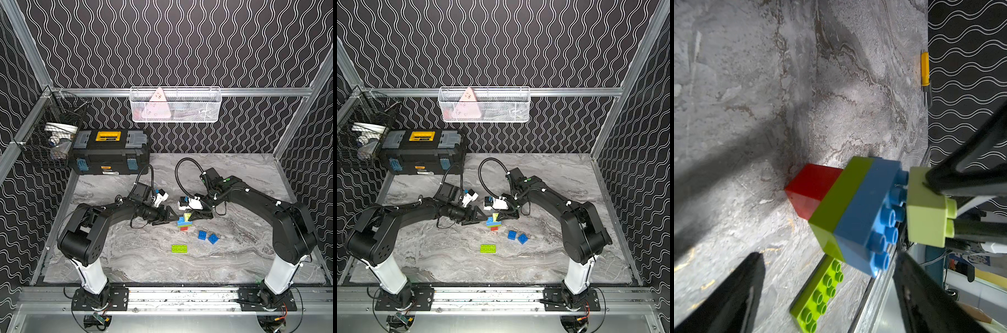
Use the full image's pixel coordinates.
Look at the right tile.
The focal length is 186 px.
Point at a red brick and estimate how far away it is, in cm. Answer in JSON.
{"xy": [813, 184], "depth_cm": 14.1}
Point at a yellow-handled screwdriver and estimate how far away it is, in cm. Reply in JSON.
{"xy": [925, 69], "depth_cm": 46.8}
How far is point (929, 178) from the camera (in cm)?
11.6
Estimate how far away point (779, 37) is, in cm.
13.1
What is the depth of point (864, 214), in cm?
10.5
